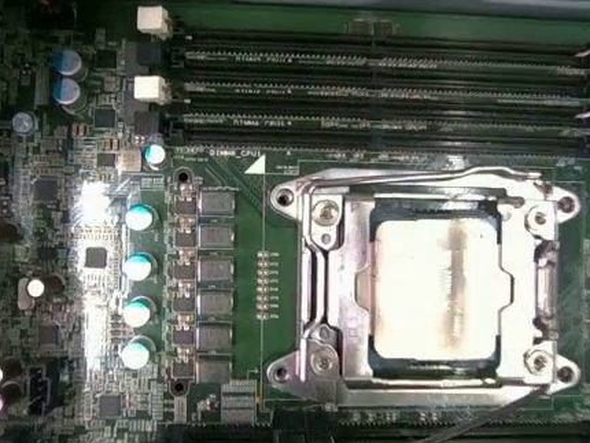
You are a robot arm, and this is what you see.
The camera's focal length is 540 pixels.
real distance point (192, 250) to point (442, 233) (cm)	8
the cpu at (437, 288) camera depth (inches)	7
